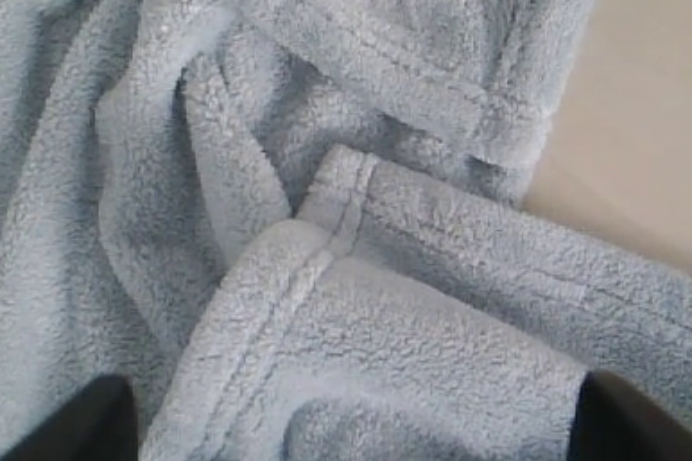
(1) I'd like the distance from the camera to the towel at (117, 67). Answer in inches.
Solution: 13.5
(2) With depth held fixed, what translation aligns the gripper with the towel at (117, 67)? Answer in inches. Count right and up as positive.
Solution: [-3.6, 0.0]
